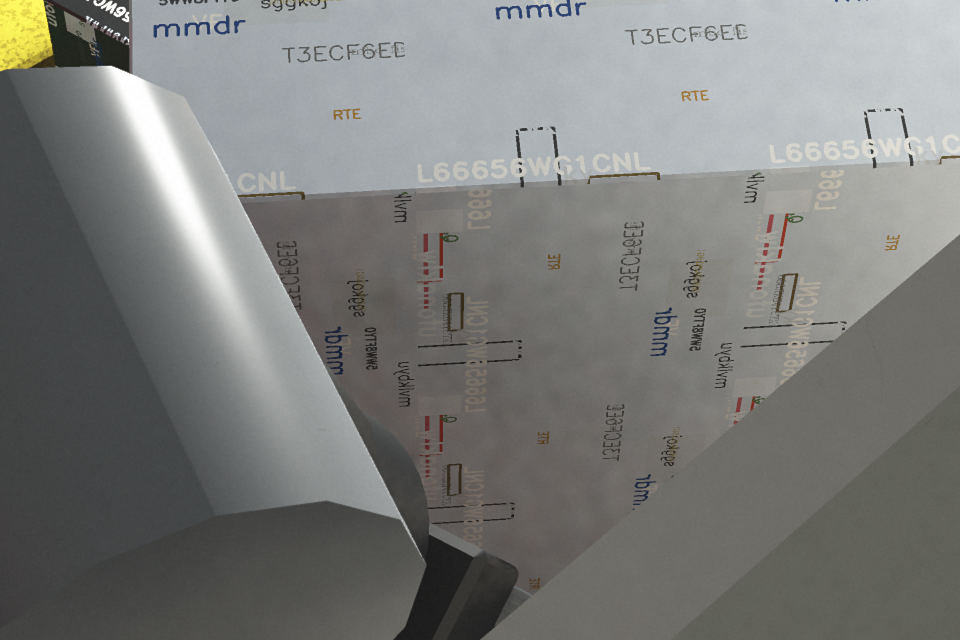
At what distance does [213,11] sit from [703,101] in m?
0.112

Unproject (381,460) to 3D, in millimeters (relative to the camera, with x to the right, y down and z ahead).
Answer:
(-18, 26, 512)

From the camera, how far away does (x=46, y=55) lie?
0.929m

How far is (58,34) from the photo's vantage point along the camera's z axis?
0.808m

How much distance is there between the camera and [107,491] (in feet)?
1.254

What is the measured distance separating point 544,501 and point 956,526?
0.697ft

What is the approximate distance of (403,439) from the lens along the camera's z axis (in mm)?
675

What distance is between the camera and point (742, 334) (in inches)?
25.47

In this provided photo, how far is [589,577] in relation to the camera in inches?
16.79

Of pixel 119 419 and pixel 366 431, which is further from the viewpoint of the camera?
pixel 366 431

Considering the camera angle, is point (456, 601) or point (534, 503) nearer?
point (456, 601)

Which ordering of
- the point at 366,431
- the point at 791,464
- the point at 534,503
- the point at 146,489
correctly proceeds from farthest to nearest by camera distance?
the point at 534,503 → the point at 366,431 → the point at 791,464 → the point at 146,489

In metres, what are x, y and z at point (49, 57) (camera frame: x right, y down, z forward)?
(-0.146, -0.089, 0.930)

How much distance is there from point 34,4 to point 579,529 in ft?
1.073

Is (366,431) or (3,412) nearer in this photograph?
(3,412)

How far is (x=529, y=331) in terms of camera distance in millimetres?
639

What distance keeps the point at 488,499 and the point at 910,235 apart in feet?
0.472

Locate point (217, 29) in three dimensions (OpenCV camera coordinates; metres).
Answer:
(-0.059, -0.065, 0.613)

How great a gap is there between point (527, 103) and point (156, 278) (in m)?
0.209

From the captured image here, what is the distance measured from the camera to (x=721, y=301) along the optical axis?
63.4cm

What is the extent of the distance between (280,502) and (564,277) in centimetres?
24.2

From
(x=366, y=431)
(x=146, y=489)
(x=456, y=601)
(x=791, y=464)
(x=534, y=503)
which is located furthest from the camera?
(x=534, y=503)

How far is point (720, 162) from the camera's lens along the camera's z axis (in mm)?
594
